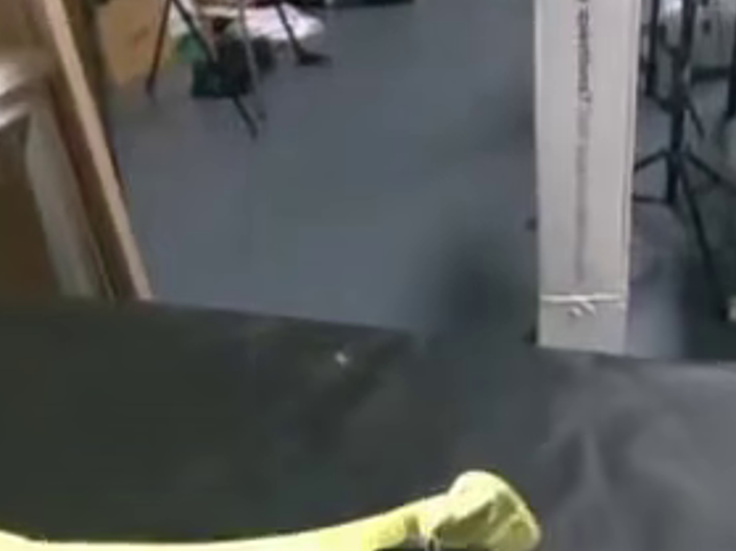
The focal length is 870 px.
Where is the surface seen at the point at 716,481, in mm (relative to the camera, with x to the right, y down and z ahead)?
(148, 87, 358)

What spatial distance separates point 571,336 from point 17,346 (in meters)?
0.822

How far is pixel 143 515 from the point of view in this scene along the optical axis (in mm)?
374

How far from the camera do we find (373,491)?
0.374m

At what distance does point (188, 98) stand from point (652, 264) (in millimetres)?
2265

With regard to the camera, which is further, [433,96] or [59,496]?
[433,96]

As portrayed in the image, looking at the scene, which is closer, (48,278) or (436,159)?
(48,278)

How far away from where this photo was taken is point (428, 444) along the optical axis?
0.398 meters

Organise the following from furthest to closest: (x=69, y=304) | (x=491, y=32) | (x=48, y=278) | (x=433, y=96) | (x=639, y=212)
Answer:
(x=491, y=32) → (x=433, y=96) → (x=639, y=212) → (x=48, y=278) → (x=69, y=304)

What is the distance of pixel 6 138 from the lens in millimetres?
1205

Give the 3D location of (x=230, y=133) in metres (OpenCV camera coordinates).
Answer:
(-0.509, -0.522, 3.306)

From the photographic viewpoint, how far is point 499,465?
38.1 cm

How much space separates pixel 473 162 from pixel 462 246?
58.9cm

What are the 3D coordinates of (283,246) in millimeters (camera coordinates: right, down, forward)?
(-235, -77, 2462)

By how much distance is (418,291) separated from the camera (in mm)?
2170

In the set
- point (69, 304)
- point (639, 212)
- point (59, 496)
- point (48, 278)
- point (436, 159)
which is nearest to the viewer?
point (59, 496)

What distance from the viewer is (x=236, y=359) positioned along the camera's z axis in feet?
1.552

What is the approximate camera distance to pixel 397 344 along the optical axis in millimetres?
472

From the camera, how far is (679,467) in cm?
36.8

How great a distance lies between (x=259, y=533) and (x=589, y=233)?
82.2 cm

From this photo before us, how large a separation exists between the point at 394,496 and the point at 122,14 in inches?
147.13

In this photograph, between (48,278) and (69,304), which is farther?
(48,278)

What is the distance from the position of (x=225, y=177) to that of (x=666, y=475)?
266.6cm
